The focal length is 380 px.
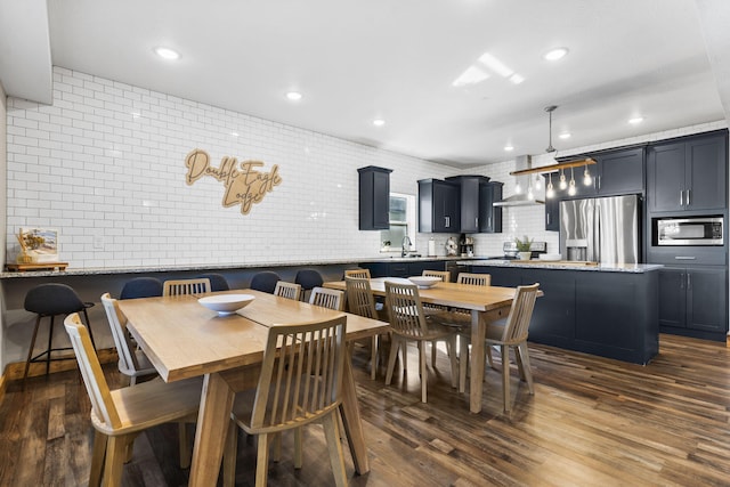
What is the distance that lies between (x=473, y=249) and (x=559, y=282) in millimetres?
3828

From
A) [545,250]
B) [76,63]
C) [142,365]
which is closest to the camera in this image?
[142,365]

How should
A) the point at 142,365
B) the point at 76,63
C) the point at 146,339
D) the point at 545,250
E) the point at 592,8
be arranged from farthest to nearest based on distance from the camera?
the point at 545,250 → the point at 76,63 → the point at 592,8 → the point at 142,365 → the point at 146,339

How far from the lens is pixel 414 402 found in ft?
9.14

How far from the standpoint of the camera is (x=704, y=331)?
15.6 feet

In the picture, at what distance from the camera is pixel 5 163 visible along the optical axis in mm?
3285

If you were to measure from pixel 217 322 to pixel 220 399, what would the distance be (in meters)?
0.66

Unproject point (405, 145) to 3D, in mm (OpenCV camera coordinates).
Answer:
(671, -1624, 6238)

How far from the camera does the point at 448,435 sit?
2.30 m

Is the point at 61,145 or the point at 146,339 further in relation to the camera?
the point at 61,145

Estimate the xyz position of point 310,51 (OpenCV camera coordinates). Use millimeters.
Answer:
(-468, -1655, 3254)

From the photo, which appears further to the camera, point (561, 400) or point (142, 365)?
point (561, 400)

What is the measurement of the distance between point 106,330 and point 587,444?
4.23 m

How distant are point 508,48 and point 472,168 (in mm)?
5036

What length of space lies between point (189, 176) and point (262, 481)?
3721 mm

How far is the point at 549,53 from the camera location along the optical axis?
10.6ft

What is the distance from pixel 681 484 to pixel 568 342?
2367mm

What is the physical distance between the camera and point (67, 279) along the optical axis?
3549mm

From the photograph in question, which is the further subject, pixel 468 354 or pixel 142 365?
pixel 468 354

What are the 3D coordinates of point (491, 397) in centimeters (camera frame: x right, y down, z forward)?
(96, 117, 287)

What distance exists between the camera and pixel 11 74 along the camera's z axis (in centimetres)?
295

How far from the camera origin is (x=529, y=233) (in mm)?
7164

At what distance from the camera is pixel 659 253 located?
5152mm
